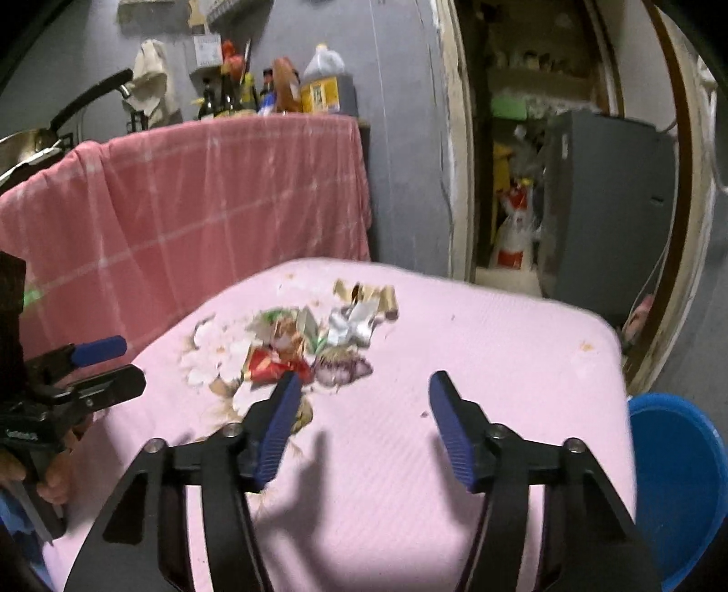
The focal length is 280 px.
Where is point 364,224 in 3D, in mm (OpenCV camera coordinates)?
(8, -190, 658)

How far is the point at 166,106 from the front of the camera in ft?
1.70

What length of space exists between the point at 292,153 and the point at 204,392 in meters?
0.41

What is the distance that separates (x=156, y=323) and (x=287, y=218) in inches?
10.95

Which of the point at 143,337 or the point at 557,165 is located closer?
the point at 143,337

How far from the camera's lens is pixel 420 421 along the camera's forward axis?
157 millimetres

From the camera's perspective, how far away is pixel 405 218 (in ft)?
2.34

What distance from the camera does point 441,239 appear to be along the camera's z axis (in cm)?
69.6

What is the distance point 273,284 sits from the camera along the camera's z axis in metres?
0.34

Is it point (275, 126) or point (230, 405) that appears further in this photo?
point (275, 126)

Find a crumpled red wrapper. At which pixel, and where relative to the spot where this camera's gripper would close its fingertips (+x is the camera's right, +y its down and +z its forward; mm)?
(273, 364), offset (-62, 6, 55)

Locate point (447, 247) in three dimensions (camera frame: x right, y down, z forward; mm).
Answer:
(225, -148, 700)

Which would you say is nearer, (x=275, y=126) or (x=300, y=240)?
(x=275, y=126)

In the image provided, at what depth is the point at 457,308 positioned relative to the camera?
0.27 metres

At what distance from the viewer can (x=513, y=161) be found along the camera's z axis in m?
1.25

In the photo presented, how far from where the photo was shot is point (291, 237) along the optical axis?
48.0cm

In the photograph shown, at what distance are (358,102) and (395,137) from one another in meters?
0.14

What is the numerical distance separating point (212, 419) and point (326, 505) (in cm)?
10.1
